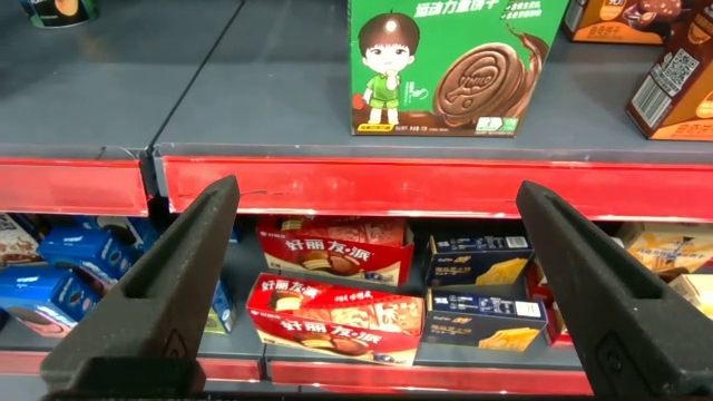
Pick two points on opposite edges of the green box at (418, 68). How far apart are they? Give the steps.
Real span: about 11.0 cm
Opposite edges: (350, 68), (541, 68)
Apparent span = 541 - 350 = 191 px
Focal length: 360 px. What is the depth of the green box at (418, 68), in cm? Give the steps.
Depth = focal length * real span / apparent span = 360 * 11.0 / 191 = 20.7 cm
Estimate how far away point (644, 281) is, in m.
0.079
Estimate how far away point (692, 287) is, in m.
0.497
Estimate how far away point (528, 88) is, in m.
0.215
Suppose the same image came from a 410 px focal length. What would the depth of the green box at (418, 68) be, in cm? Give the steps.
Depth = focal length * real span / apparent span = 410 * 11.0 / 191 = 23.6 cm
